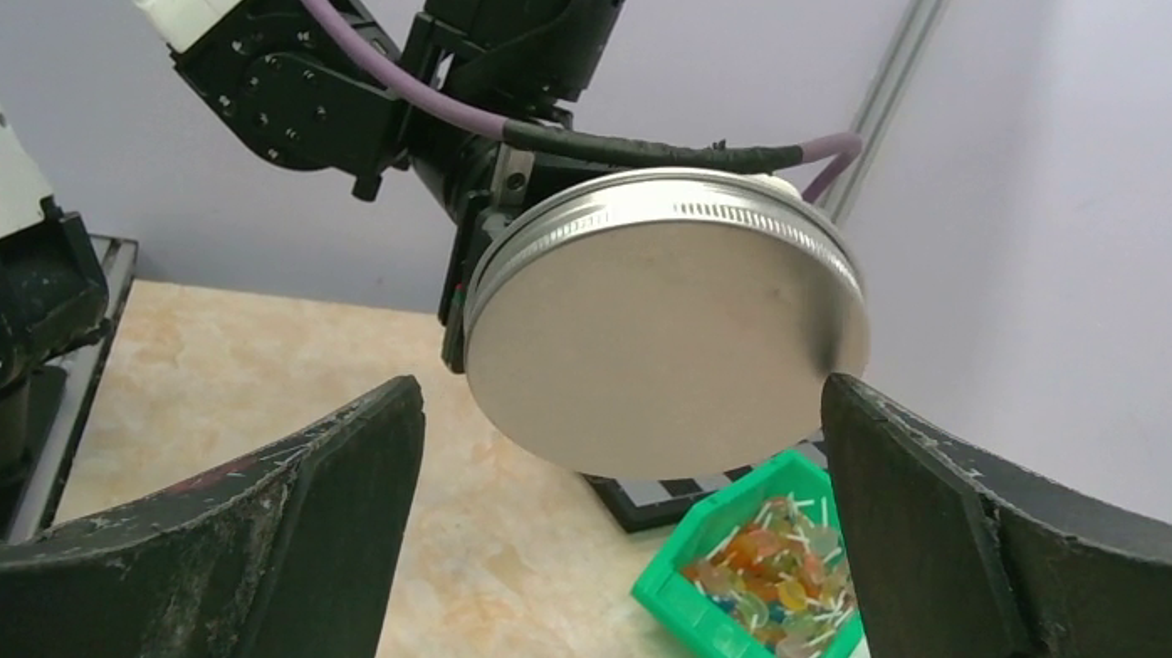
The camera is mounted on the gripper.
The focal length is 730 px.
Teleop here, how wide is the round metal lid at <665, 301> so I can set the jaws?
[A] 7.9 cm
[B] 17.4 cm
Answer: A
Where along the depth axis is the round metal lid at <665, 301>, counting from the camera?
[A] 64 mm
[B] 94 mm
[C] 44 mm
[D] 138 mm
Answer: D
